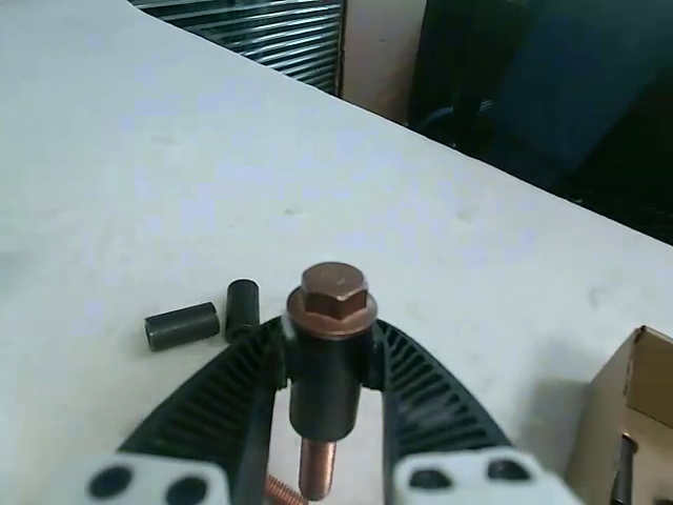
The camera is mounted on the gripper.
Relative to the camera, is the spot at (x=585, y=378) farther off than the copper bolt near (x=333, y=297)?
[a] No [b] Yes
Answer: [b] Yes
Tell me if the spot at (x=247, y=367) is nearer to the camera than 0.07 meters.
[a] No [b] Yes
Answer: [a] No
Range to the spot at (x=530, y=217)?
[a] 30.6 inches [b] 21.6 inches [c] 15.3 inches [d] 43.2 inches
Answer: [c] 15.3 inches
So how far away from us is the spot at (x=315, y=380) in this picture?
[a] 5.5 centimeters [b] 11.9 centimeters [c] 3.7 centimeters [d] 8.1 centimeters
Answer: [b] 11.9 centimeters
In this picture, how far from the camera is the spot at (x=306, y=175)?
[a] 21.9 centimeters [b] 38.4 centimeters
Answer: [b] 38.4 centimeters
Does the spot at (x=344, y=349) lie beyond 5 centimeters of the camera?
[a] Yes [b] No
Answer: [a] Yes
